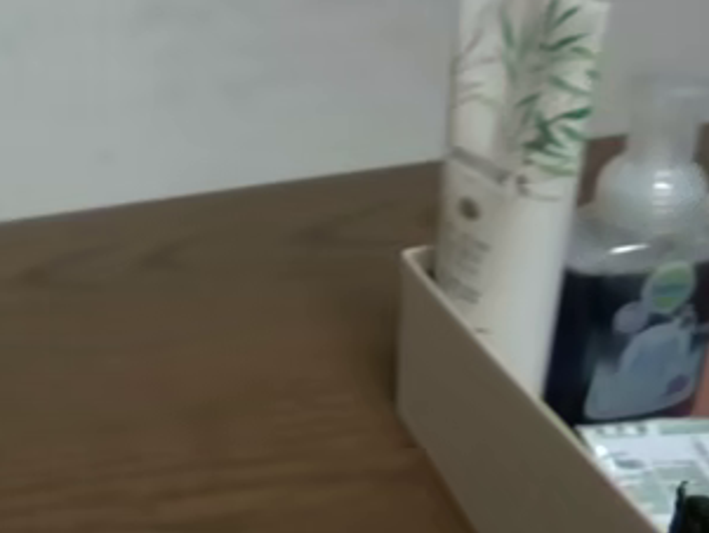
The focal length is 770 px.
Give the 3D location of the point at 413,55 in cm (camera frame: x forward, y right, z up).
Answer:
(62.3, 4.5, 16.9)

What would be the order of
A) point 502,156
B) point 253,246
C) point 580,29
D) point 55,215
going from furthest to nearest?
point 55,215 > point 253,246 > point 502,156 > point 580,29

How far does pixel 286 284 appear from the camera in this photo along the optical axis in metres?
0.496

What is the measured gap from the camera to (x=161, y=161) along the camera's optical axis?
0.595 m

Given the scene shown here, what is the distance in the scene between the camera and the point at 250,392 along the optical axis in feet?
1.304

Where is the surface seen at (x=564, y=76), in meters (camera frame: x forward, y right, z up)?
(0.249, 0.065, 0.060)

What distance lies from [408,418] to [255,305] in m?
0.144

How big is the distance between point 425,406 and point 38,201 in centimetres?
37.9

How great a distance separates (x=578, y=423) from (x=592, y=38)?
7.30 inches

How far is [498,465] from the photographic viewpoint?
11.10 inches

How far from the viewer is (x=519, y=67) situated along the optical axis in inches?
10.42

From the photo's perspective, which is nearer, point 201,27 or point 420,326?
point 420,326

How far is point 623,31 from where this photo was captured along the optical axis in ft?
2.217

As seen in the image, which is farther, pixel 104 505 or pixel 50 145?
pixel 50 145

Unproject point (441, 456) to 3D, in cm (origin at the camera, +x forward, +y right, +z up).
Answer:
(33.6, 3.7, -8.2)

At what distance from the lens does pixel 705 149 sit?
69.4 centimetres

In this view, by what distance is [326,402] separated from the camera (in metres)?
0.392

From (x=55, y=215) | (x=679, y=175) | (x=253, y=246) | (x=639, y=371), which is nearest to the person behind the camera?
(x=679, y=175)

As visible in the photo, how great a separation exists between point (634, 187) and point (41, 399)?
0.993 feet

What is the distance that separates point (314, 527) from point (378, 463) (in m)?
0.047

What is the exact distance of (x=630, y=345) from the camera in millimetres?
334

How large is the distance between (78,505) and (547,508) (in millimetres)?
199
